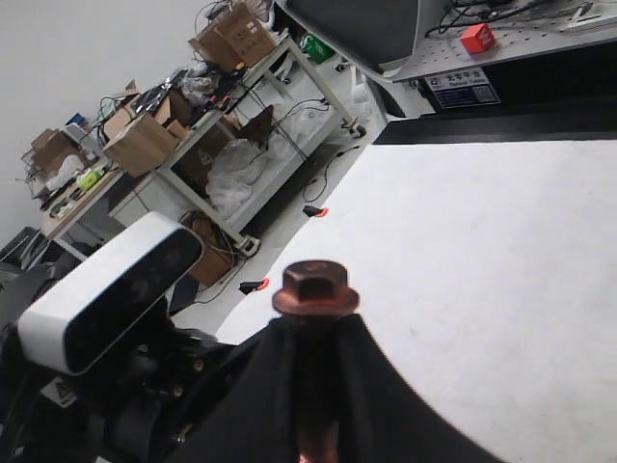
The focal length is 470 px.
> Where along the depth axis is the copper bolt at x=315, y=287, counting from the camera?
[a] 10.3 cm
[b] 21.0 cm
a
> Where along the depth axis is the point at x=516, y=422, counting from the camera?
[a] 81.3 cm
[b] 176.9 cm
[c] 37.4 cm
c
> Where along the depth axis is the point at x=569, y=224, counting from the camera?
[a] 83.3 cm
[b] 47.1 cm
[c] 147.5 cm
b
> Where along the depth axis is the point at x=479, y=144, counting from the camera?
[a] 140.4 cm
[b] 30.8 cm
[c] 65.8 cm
c
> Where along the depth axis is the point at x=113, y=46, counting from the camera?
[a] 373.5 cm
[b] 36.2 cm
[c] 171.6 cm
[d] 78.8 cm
a
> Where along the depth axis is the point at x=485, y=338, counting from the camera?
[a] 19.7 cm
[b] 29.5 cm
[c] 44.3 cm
c
